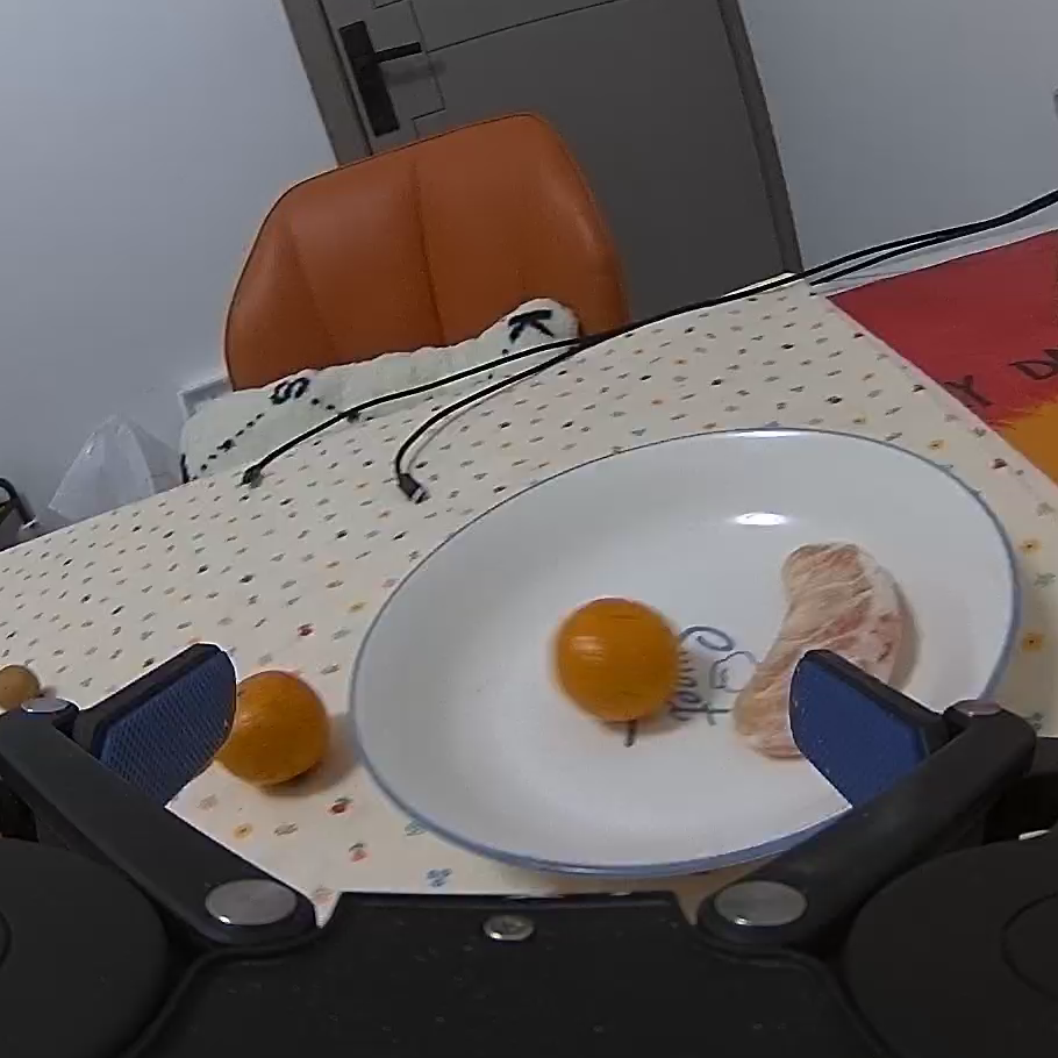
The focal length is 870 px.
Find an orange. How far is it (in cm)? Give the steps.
Pixel: (615, 651)
Edge pixels: (553, 660), (678, 660)
Apparent size = 678 - 553 = 125 px
True size: about 3.8 cm
Depth = focal length * true size / apparent size = 870 * 3.8 / 125 = 26.4 cm
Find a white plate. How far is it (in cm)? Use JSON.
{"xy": [467, 730], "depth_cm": 27.1}
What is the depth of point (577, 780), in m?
0.246
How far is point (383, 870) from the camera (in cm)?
23.9
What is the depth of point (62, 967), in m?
0.045
